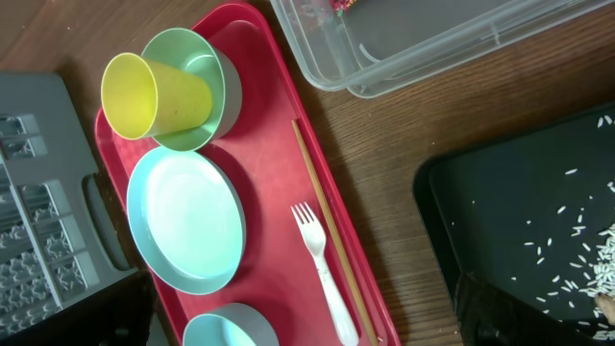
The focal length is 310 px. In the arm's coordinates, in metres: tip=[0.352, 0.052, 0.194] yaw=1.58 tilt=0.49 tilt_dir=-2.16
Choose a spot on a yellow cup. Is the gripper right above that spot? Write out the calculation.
Yellow cup: pixel (157, 97)
Going straight down, the gripper lands at: (397, 178)
Error right in the image ≈ -0.187 m
Error up in the image ≈ 0.069 m
Image right, in the arm's axes = (cos(yaw), sin(yaw)) = (cos(1.58), sin(1.58)) = (-0.009, 1.000)
Image up, in the arm's axes = (-sin(yaw), cos(yaw)) = (-1.000, -0.009)
Move = error right * image right + error up * image up = -0.187 * (-0.009, 1.000) + 0.069 * (-1.000, -0.009) = (-0.067, -0.188) m
Goal = tip + move = (0.352, 0.052) + (-0.067, -0.188) = (0.285, -0.136) m
Distance to move = sqrt((-0.067)^2 + (-0.188)^2) = 0.200 m
Lined up (within 0.02 m)? 0.200 >= 0.02, so no
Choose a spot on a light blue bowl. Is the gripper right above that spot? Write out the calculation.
Light blue bowl: pixel (242, 330)
Going straight down, the gripper lands at: (397, 178)
Error right in the image ≈ -0.145 m
Error up in the image ≈ -0.169 m
Image right, in the arm's axes = (cos(yaw), sin(yaw)) = (cos(1.58), sin(1.58)) = (-0.009, 1.000)
Image up, in the arm's axes = (-sin(yaw), cos(yaw)) = (-1.000, -0.009)
Move = error right * image right + error up * image up = -0.145 * (-0.009, 1.000) + (-0.169) * (-1.000, -0.009) = (0.170, -0.143) m
Goal = tip + move = (0.352, 0.052) + (0.170, -0.143) = (0.522, -0.091) m
Distance to move = sqrt(0.170^2 + (-0.143)^2) = 0.222 m
Lined up (within 0.02 m)? 0.222 >= 0.02, so no
